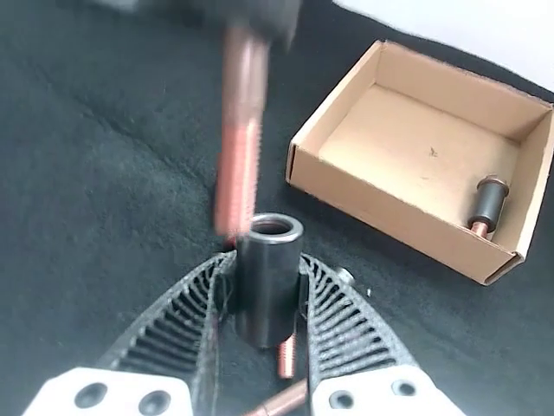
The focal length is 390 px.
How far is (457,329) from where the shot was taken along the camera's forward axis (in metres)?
0.242

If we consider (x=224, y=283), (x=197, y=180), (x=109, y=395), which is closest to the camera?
(x=109, y=395)

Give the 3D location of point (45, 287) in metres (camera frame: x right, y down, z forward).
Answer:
(-0.132, 0.049, 0.229)

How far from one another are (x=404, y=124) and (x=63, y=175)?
0.262 meters

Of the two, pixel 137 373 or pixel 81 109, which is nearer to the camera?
pixel 137 373

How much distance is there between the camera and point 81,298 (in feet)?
0.748

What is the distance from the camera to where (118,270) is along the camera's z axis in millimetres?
239

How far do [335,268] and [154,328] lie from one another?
0.570 feet

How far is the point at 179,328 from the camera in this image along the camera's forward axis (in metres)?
0.092

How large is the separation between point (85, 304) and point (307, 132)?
0.169 meters

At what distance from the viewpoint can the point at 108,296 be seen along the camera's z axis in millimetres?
230

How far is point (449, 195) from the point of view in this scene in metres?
0.281

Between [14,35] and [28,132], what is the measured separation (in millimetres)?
134

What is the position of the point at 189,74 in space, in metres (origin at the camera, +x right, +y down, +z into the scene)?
(-0.074, -0.112, 0.346)

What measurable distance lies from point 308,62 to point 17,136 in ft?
0.816

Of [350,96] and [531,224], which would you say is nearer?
[531,224]

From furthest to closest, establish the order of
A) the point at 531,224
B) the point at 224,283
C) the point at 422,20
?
the point at 422,20, the point at 531,224, the point at 224,283

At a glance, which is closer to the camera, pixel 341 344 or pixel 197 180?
pixel 341 344

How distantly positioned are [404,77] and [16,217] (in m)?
0.311

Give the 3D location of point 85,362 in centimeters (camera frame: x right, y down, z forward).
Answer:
(-10.0, 8.5, 21.0)

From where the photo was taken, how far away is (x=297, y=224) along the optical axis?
117 mm

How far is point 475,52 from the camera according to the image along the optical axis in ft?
1.271

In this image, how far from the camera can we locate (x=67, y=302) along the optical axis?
0.226 meters
